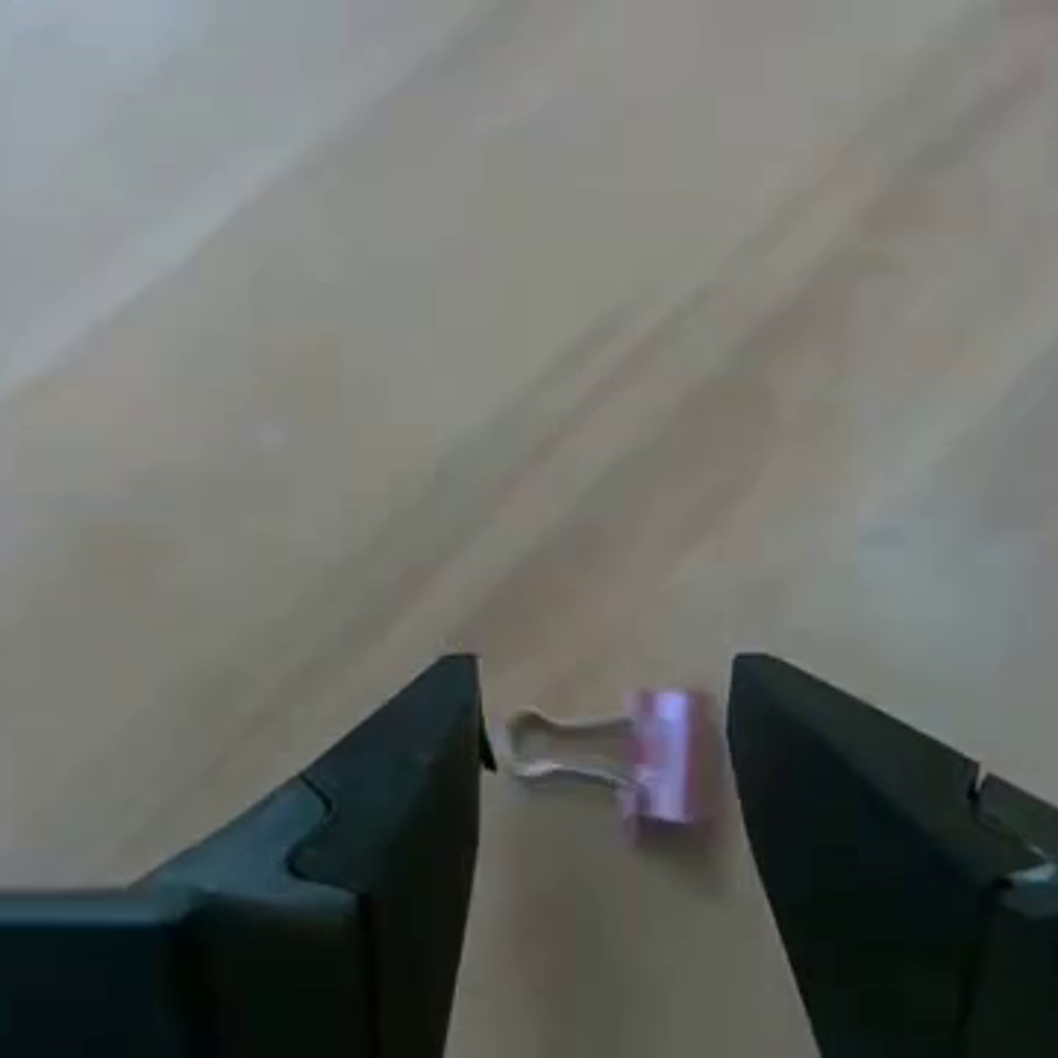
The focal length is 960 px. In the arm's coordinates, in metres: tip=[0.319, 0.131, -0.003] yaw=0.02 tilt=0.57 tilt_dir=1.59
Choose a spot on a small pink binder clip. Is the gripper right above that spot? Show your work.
Small pink binder clip: pixel (656, 780)
Going straight down, the gripper lands at: (616, 708)
Error right in the image ≈ 0.005 m
Error up in the image ≈ -0.008 m
Image right, in the arm's axes = (cos(yaw), sin(yaw)) = (cos(0.02), sin(0.02)) = (1.000, 0.020)
Image up, in the arm's axes = (-sin(yaw), cos(yaw)) = (-0.020, 1.000)
Move = error right × image right + error up × image up = 0.005 × (1.000, 0.020) + (-0.008) × (-0.020, 1.000) = (0.005, -0.008) m
New position = tip + move = (0.319, 0.131) + (0.005, -0.008) = (0.324, 0.123) m
Length of the move = √(0.005² + (-0.008)²) = 0.009 m
Lined up (within 0.02 m)? 0.009 < 0.02, so yes
